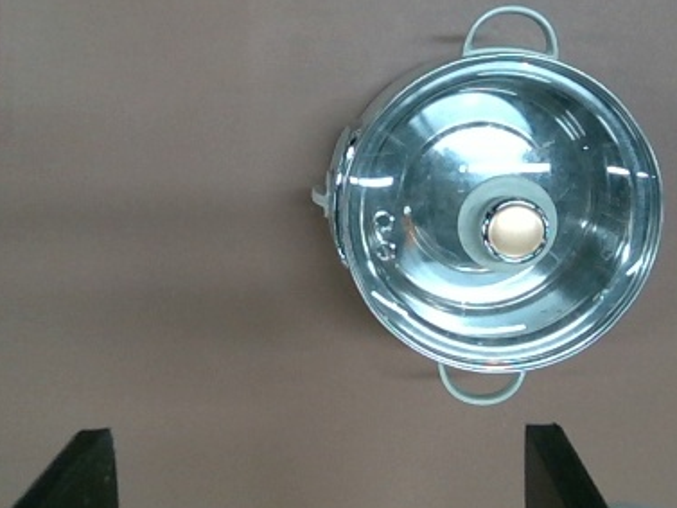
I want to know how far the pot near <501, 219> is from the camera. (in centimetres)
46.3
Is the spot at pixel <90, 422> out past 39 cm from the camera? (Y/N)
Y
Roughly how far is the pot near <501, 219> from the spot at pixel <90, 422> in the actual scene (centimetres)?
46.7
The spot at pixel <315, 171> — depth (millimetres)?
643
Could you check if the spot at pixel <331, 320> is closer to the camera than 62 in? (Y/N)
Y
